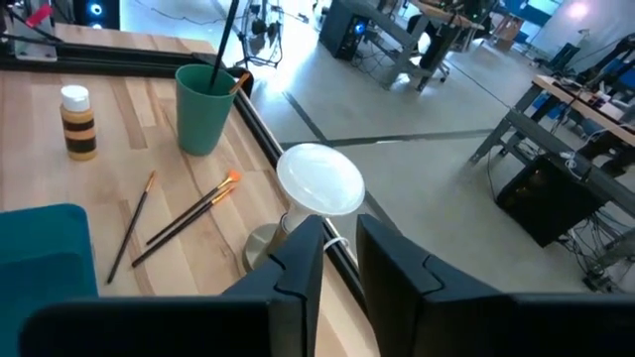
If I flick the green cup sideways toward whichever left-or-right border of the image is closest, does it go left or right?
left
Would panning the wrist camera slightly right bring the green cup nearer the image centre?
no
